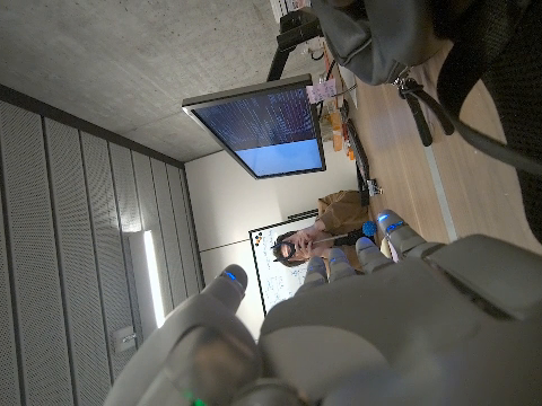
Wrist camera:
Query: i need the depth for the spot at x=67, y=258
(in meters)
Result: 1.45m
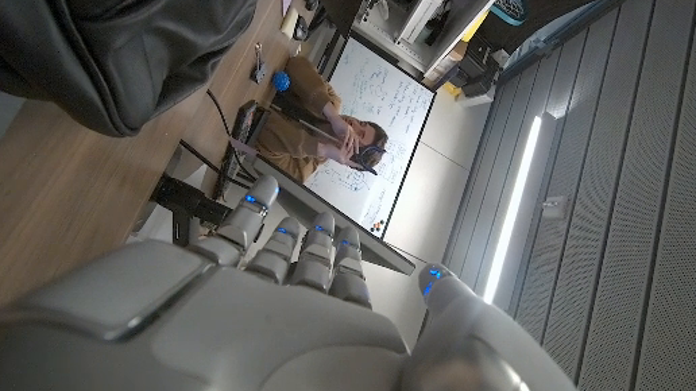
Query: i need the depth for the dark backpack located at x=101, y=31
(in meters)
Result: 0.15m
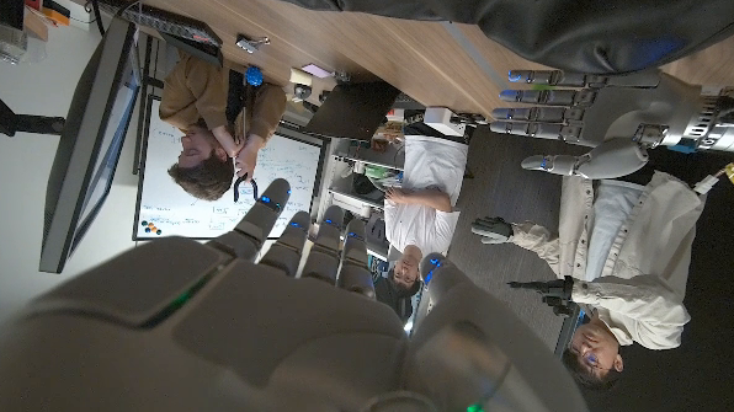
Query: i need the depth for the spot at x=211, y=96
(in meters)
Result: 1.05m
